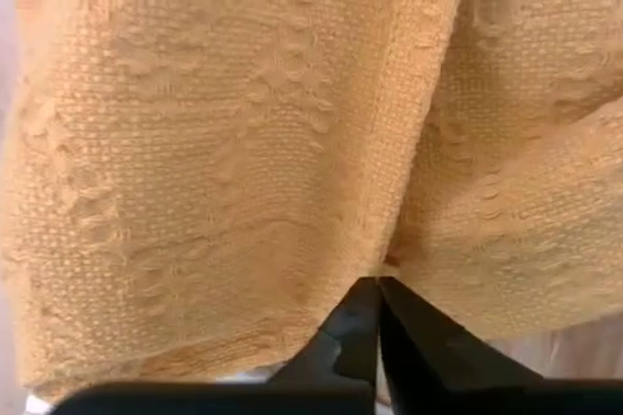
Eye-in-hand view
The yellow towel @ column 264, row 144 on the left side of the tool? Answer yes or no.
Yes.
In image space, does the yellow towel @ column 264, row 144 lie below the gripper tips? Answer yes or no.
No.
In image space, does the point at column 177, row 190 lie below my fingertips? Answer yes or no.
No.
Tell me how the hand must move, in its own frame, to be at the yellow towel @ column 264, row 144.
3.0 cm to the left, 3.9 cm up and 1.3 cm forward.
